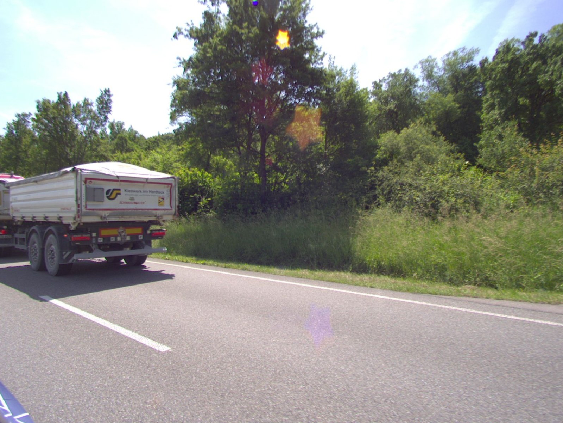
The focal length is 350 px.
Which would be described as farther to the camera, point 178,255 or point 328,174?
point 328,174

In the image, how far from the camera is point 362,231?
12195 mm

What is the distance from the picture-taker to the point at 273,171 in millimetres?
21004

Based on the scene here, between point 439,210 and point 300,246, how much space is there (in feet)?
16.2

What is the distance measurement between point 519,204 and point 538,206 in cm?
55

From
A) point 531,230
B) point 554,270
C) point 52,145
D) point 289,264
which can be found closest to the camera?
point 554,270

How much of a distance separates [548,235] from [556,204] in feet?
6.72

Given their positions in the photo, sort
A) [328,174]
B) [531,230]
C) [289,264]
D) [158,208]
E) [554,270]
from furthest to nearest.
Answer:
[328,174] → [289,264] → [531,230] → [554,270] → [158,208]

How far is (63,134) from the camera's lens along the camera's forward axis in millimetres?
49112

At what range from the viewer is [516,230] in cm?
908

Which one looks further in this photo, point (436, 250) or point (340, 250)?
point (340, 250)

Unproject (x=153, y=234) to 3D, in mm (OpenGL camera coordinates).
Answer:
(-2742, -482, -7459)

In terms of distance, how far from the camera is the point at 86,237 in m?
7.97

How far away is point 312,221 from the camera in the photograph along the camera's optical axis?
46.7ft

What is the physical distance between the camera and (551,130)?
2898cm

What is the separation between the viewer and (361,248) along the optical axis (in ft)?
36.2

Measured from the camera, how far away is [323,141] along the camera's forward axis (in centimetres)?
2093

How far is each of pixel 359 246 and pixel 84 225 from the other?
7.85m

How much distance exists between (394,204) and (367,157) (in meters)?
4.42

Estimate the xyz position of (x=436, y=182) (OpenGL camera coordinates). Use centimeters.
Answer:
(532, 96, -1225)

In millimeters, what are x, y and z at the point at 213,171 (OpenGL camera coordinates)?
(-1617, 921, -8262)

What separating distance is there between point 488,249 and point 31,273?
485 inches

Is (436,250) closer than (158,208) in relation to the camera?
No
